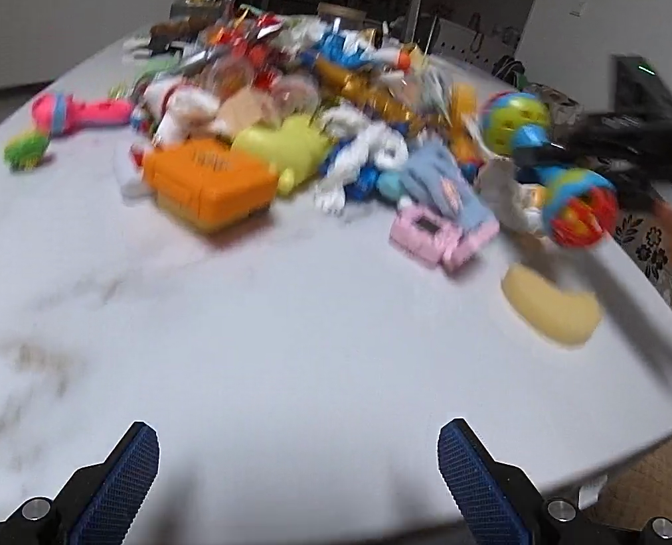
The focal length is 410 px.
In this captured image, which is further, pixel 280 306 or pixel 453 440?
pixel 280 306

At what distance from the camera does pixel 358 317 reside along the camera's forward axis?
228 mm

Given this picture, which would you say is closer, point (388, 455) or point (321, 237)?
point (388, 455)

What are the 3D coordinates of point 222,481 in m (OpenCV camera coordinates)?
(-0.043, 0.079, 0.137)

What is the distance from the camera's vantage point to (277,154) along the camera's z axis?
11.47 inches

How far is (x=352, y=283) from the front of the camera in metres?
0.25

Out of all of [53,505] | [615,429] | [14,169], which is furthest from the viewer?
[14,169]

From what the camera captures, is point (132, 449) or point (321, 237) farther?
point (321, 237)

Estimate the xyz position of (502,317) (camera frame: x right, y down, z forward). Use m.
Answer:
(0.115, 0.028, 0.264)

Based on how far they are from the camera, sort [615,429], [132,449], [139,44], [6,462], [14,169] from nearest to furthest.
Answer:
[132,449]
[6,462]
[615,429]
[14,169]
[139,44]

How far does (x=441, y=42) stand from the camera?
129.13 inches

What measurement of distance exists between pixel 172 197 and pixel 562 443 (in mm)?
271

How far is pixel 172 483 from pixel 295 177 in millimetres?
233

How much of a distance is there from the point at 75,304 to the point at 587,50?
241.2 cm

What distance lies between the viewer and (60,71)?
2452 mm

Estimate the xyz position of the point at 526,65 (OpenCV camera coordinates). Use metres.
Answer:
(1.184, -1.296, 2.085)

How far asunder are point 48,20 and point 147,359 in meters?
3.51

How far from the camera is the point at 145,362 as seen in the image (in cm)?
16.9

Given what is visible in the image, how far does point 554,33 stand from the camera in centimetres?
183.5

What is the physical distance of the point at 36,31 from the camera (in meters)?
2.13

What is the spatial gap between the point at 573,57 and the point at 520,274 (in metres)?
2.22

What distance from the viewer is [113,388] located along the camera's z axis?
6.04 inches

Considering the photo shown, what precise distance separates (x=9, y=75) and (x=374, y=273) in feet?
12.20
